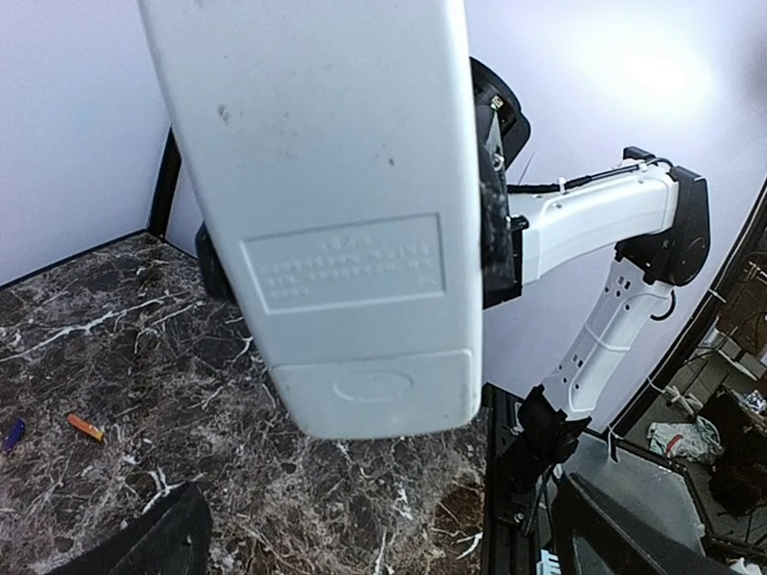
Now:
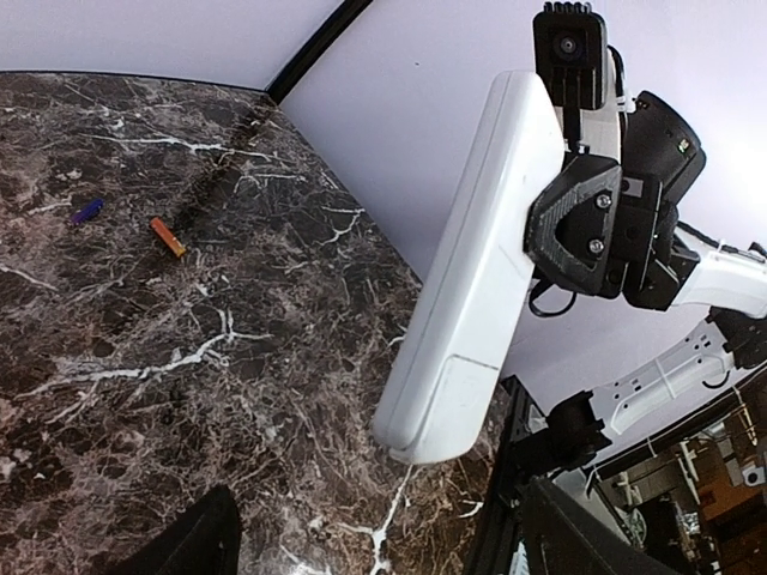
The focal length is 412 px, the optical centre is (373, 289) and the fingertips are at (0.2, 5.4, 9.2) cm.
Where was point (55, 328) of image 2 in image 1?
[24, 542]
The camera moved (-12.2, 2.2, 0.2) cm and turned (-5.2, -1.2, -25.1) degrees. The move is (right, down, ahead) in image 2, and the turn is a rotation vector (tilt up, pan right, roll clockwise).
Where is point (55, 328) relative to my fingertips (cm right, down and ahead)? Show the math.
In image 1: (24, 542)
Lens distortion: too large to triangulate
Estimated depth: about 22.1 cm
Right of the camera: about -21.6 cm
Down from the camera: about 2.7 cm
From the fingertips = (right, down, depth) - fingertips = (-21.6, 2.7, 22.1) - (0.2, 5.4, 9.2) = (-21.8, -2.7, 12.9) cm
Between the fingers? no
